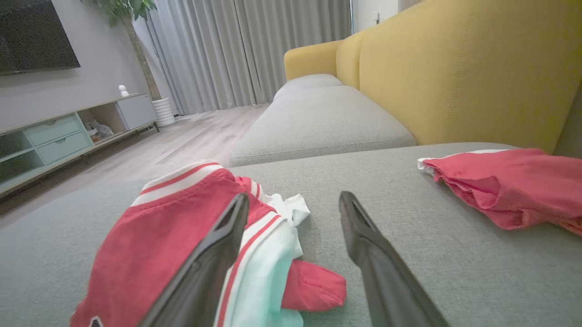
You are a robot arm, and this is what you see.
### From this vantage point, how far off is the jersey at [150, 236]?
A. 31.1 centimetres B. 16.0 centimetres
B

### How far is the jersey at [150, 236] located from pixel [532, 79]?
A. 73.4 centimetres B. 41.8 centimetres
A

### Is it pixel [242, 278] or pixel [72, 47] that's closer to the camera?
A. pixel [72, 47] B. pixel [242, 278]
B

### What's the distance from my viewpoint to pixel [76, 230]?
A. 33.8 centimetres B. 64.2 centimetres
A

